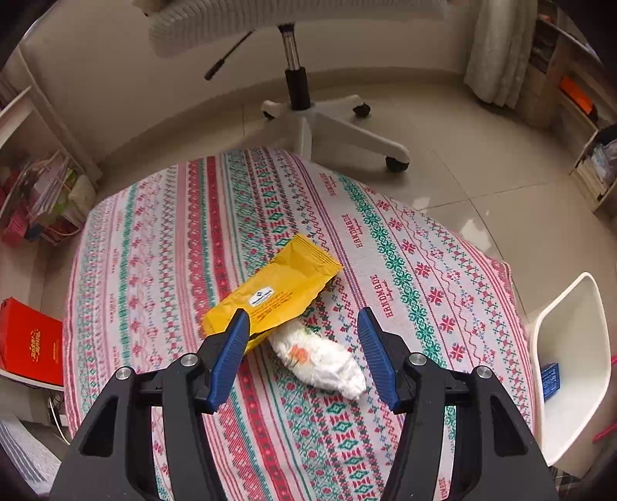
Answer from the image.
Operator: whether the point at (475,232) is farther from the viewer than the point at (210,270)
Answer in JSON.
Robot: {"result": true}
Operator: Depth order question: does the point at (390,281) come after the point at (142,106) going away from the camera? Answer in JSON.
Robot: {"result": false}
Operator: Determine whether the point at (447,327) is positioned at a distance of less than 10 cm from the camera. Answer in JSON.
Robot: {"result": false}
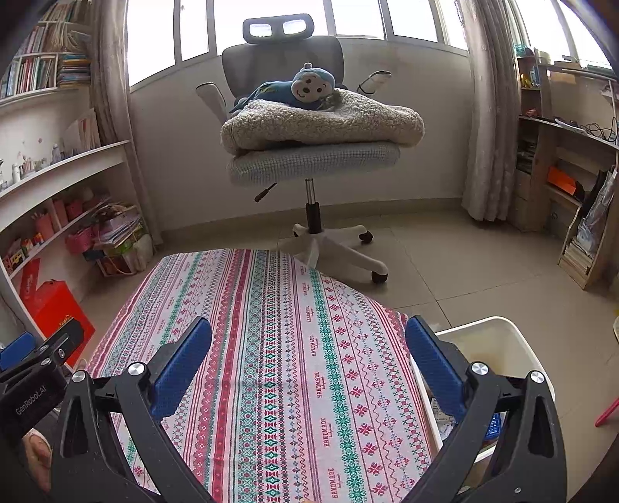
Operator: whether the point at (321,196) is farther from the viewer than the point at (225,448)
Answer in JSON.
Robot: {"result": true}
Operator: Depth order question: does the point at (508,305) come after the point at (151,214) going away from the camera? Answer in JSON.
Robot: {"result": false}
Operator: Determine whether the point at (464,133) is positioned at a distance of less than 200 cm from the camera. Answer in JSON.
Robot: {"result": true}
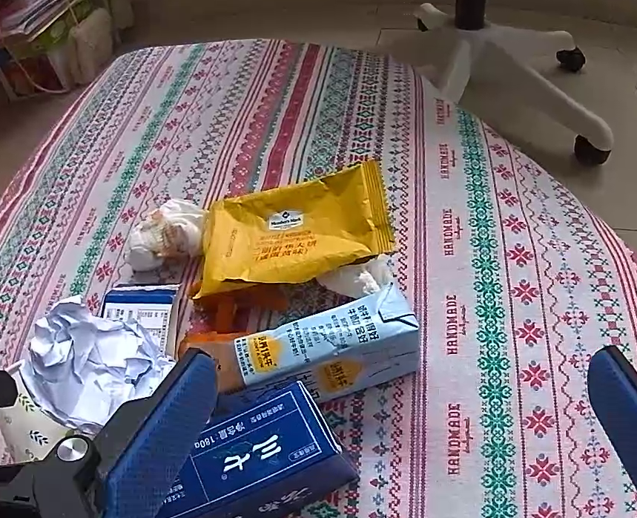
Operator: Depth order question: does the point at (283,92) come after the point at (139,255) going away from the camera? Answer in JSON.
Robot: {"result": true}
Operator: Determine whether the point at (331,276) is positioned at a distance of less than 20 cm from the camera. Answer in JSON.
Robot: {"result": false}
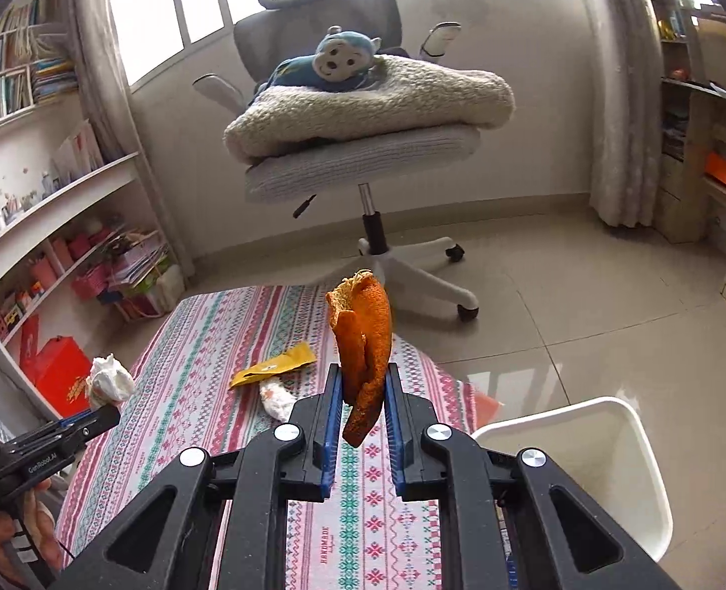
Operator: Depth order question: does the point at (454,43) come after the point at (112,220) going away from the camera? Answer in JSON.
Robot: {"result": false}
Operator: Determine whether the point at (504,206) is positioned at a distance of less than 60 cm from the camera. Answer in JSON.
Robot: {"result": false}
